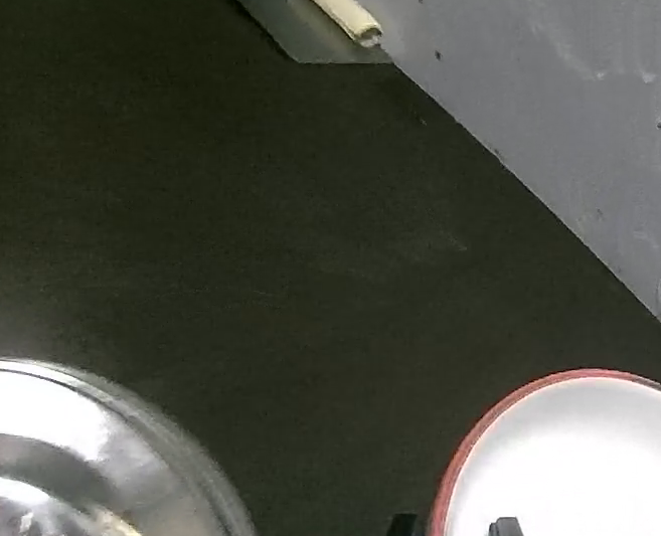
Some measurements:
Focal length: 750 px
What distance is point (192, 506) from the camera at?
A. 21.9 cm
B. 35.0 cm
A

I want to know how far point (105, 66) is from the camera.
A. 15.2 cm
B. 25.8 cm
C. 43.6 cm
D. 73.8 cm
C

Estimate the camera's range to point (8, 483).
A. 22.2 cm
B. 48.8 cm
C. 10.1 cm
A

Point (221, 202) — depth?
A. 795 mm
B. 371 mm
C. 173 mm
B

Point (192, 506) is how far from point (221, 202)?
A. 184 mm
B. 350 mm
A

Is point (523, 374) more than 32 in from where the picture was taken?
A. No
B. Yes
A

